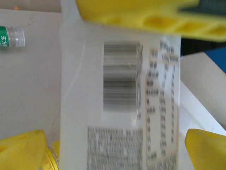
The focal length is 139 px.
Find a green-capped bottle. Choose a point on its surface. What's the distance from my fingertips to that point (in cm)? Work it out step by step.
Where the fingertips would meet: pixel (115, 136), depth: about 9.4 cm
Green-capped bottle: pixel (10, 37), depth: about 27.5 cm
Forward = object depth - fingertip depth = 27.5 - 9.4 = 18.1 cm
Right of the fingertips: about -20.7 cm
Down from the fingertips: about -13.0 cm
Total distance = sqrt(forward^2 + right^2 + down^2) = sqrt(18.1^2 + (-20.7)^2 + (-13.0)^2) = 30.4 cm
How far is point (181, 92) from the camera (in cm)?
55.5
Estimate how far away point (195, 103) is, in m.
0.558
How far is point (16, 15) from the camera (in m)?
0.369
